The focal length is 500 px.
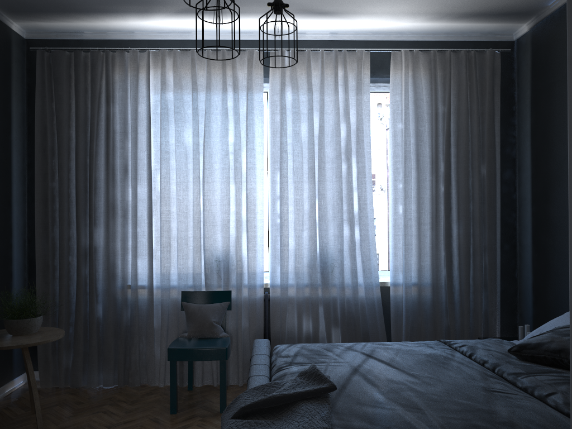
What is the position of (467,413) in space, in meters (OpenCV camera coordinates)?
(0.69, 0.72, 1.87)

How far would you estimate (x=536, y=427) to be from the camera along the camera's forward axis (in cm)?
174

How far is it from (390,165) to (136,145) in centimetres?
211

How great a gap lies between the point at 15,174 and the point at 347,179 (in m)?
2.74

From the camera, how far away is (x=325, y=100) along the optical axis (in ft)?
13.6

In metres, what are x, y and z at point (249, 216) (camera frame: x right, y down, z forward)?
(-0.30, -0.05, 4.07)

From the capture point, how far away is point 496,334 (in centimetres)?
414

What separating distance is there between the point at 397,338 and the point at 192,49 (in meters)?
2.95

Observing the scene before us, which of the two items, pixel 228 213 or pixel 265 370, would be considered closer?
pixel 265 370

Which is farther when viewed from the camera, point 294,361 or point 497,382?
point 294,361

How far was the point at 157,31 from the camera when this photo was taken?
4.27 m

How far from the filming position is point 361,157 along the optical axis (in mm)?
4091

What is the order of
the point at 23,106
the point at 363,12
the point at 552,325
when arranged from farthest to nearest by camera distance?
the point at 23,106 → the point at 363,12 → the point at 552,325

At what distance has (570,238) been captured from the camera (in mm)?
541

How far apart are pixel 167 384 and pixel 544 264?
321 centimetres

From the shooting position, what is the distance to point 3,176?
391 cm

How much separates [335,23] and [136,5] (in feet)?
5.22

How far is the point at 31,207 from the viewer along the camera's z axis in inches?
168

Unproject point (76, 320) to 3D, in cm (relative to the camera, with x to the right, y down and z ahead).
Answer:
(-171, 80, 405)

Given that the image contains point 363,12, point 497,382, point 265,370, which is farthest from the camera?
point 363,12

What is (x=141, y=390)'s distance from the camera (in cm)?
399

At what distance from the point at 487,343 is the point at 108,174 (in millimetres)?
3090

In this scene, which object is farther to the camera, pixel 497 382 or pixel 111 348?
pixel 111 348
